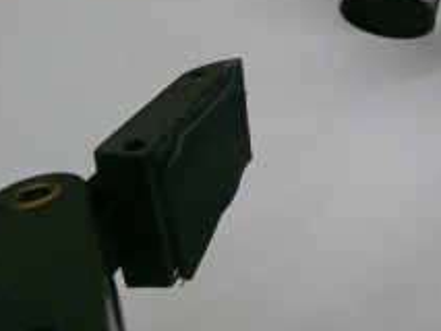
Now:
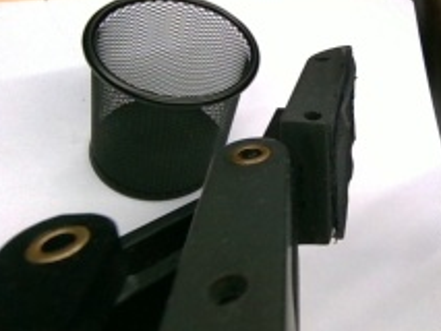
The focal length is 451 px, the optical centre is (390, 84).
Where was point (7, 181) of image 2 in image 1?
[298, 26]
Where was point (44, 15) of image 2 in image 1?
out of view
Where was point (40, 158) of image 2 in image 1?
[312, 17]
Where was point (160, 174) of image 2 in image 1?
[405, 7]
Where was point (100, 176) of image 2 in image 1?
[356, 25]
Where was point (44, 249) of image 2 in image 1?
on the gripper
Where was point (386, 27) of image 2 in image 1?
out of view
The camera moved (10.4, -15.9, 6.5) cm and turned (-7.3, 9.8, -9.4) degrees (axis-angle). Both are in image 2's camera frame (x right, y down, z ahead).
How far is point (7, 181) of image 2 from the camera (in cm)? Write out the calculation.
Same point in image 1: (298, 26)
Lens distortion: too large to triangulate
Depth ≈ 25.6 cm
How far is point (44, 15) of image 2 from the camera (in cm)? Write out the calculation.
Same point in image 1: out of view, so can't triangulate
Depth ≈ 34.8 cm
